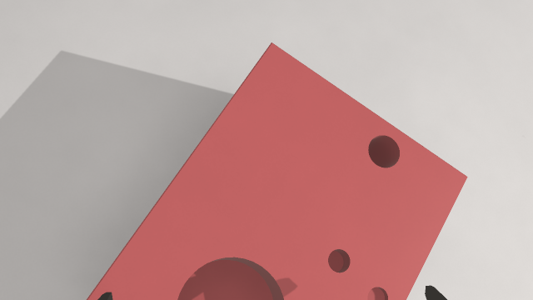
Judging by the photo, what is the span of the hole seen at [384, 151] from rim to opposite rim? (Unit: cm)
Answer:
1.4
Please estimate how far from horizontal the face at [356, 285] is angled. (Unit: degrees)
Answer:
0
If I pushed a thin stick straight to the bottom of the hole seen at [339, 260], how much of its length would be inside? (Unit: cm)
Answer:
0.8
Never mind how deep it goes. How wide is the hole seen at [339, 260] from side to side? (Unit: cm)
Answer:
0.9
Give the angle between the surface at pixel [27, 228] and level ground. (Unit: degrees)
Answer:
0
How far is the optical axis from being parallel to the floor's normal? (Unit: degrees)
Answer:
19
